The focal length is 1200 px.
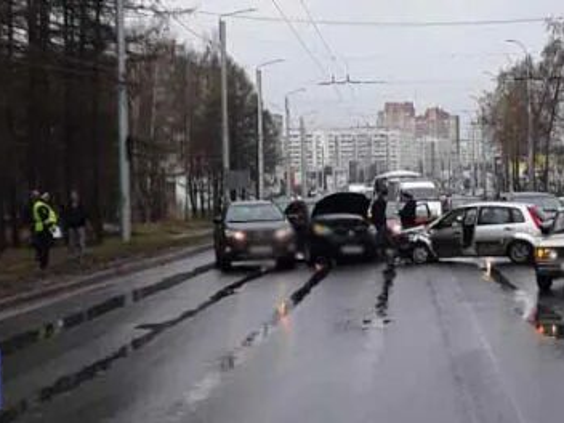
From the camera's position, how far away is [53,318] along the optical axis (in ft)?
50.2

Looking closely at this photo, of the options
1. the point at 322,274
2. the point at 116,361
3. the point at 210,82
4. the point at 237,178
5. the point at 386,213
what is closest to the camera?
the point at 116,361

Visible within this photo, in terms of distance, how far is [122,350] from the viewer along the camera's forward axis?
11.7m

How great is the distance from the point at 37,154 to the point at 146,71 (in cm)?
1922

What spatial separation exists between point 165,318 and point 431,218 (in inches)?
830

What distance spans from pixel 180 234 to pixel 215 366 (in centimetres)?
3506

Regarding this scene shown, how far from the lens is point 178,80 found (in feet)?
230

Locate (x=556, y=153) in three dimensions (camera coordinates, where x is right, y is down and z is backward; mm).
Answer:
(17637, -3754, -76895)

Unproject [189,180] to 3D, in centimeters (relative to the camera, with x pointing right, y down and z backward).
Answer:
(-573, -194, -7427)

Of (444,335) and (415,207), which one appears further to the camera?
(415,207)

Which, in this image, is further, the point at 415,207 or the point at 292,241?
the point at 415,207

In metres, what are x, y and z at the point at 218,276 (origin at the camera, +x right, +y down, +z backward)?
(-1.23, 1.26, -23.21)

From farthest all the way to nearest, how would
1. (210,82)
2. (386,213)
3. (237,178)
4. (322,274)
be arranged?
1. (210,82)
2. (237,178)
3. (386,213)
4. (322,274)

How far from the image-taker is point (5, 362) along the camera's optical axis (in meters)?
10.9

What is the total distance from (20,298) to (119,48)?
49.4 ft

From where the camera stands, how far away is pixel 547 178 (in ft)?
231

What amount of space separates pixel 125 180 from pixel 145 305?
16757 millimetres

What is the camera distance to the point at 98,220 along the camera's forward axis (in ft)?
126

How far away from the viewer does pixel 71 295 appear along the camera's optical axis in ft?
62.4

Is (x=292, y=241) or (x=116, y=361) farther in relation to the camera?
(x=292, y=241)

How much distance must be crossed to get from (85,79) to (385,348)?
25.2 meters

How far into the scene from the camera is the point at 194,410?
819 cm

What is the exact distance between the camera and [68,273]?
23451 mm
